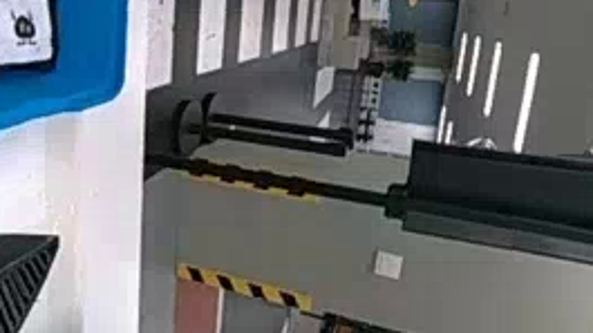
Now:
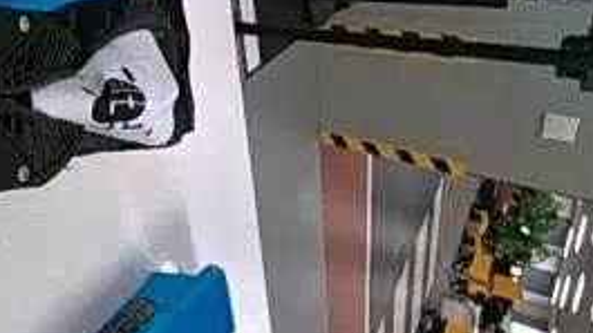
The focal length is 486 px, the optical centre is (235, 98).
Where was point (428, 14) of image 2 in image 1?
[280, 156]
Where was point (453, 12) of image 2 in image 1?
[300, 156]
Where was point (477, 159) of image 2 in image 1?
[322, 294]
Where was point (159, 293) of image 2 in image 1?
out of view
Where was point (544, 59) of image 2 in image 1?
[376, 201]
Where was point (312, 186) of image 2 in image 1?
[163, 322]
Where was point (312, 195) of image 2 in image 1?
[162, 332]
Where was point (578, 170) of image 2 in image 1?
[403, 306]
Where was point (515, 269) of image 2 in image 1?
out of view
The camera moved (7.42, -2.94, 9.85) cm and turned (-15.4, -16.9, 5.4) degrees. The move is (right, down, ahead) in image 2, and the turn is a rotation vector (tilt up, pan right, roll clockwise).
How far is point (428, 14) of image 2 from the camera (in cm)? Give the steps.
Same point in image 1: (280, 156)
Lens distortion: small
Without the rotation = (280, 156) rotated by (15.4, 16.9, -5.4) degrees = (434, 11)
Shift in x = 434 - 428 = 6 px, too small to triangulate
Estimated depth: about 251.4 cm
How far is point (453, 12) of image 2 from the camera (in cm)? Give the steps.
Same point in image 1: (300, 156)
Lens distortion: small
Without the rotation = (300, 156) rotated by (15.4, 16.9, -5.4) degrees = (458, 9)
Shift in x = 458 - 453 = 5 px, too small to triangulate
Estimated depth: about 251.5 cm
